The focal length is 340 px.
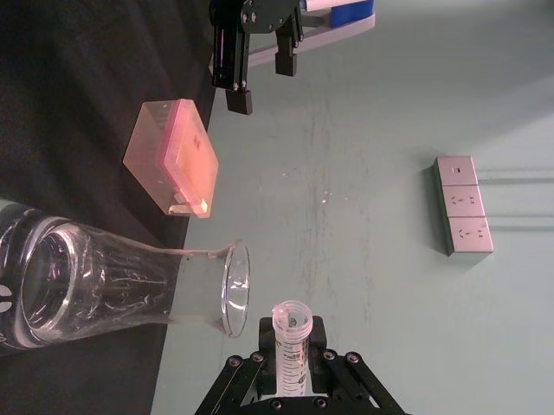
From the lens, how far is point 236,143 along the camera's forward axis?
944 mm

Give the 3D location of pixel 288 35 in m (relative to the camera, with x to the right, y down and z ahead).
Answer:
(0.011, -0.143, 0.279)

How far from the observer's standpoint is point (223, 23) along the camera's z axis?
219mm

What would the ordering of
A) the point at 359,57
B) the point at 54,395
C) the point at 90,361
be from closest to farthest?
the point at 54,395 < the point at 90,361 < the point at 359,57

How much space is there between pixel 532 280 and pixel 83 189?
843mm

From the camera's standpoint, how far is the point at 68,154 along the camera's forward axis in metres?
0.258

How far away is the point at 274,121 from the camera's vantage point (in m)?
0.965

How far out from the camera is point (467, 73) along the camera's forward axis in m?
0.982

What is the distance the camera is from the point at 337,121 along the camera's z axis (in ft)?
3.105

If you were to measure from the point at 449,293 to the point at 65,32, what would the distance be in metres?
0.774

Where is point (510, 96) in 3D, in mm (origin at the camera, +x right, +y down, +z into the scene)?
(648, -309, 932)

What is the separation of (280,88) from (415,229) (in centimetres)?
55.8

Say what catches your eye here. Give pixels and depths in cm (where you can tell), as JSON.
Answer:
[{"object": "beaker", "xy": [113, 290]}, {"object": "test tube", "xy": [292, 345], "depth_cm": 14.3}]

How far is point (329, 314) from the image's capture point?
73.0cm

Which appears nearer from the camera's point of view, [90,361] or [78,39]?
[78,39]

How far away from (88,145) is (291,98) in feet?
2.593

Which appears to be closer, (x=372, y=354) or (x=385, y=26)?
(x=372, y=354)

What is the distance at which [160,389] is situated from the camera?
27.58 inches
